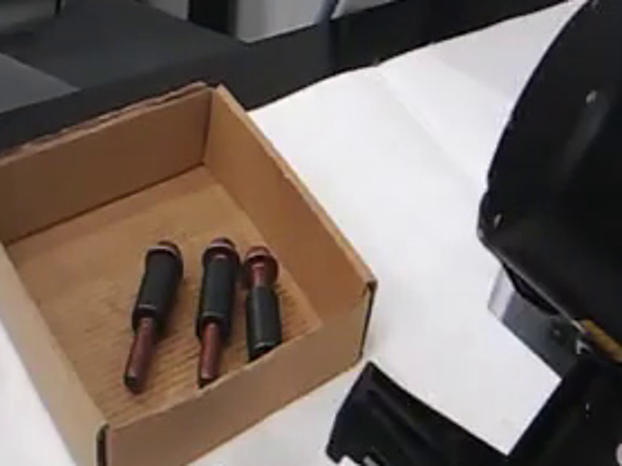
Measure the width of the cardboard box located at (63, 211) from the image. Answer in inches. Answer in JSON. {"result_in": 5.7}
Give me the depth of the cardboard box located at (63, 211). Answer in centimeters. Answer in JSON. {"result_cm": 53.3}
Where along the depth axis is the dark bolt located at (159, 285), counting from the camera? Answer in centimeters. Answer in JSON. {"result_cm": 48.7}
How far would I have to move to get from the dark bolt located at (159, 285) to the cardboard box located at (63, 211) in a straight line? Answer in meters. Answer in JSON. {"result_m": 0.079}
